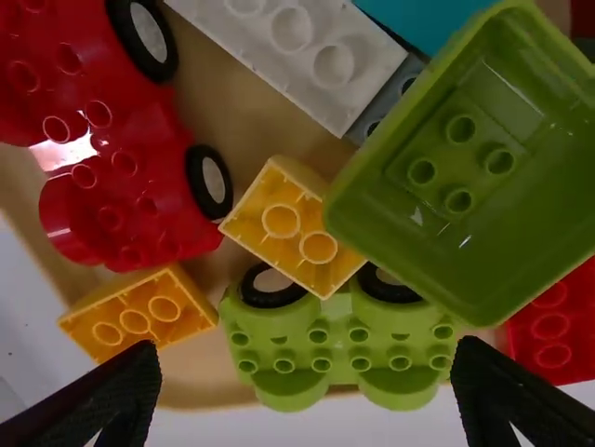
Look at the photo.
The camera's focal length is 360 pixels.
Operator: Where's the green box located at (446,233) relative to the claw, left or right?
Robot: right
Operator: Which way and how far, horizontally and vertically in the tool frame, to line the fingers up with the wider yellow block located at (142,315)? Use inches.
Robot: 2.6 left and 0.9 down
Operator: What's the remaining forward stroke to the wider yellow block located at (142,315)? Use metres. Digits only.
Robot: 0.046
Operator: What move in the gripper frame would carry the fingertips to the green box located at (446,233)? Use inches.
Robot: 1.6 right, 0.9 up and 1.0 forward
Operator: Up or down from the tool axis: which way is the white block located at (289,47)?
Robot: up
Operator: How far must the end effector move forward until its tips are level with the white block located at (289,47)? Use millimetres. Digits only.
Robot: 54
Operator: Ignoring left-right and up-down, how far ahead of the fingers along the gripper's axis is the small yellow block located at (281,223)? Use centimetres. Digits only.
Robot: 4.3
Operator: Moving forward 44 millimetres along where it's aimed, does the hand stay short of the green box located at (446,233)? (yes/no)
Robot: no
